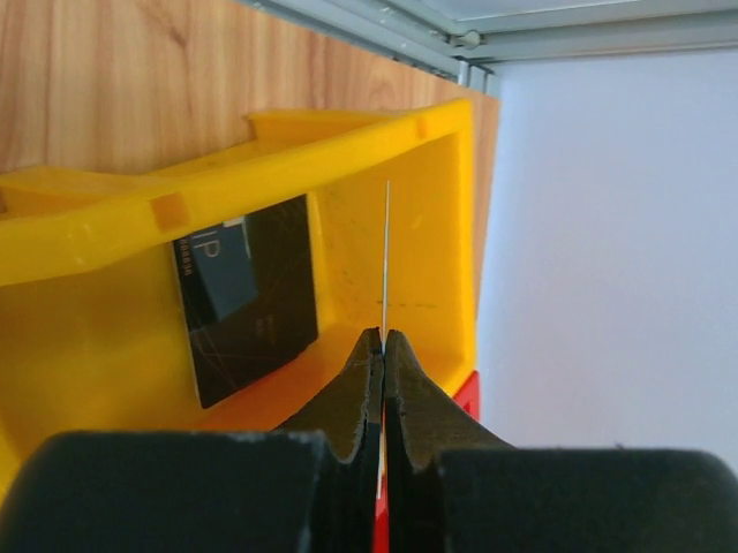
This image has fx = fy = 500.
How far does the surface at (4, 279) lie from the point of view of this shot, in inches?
3.3 inches
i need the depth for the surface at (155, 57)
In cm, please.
16.6 centimetres
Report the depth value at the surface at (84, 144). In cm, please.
15.3 centimetres
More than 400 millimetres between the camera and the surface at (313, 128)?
No
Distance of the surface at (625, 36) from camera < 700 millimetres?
Yes
